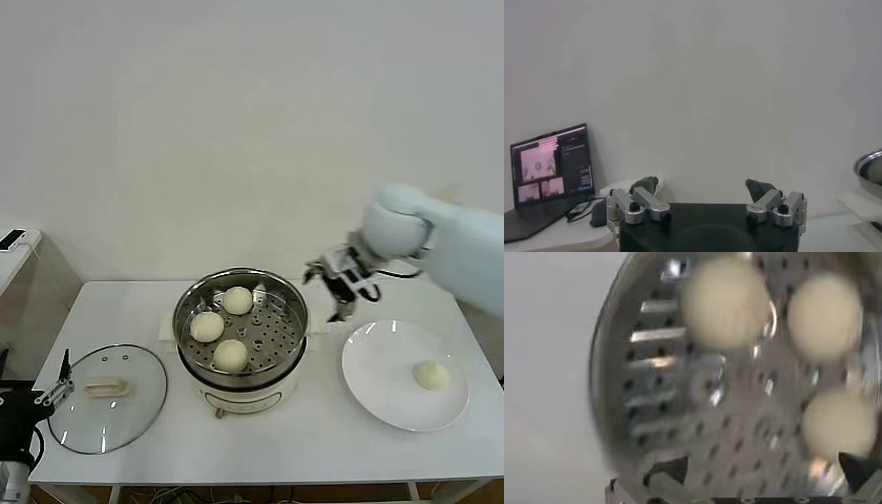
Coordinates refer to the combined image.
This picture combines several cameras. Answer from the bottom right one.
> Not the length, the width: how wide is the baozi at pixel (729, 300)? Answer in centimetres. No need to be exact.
7
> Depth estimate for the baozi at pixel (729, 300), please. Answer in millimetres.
291
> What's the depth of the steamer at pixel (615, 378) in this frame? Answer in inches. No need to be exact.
12
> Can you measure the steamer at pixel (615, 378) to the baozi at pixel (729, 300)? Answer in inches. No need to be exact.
4
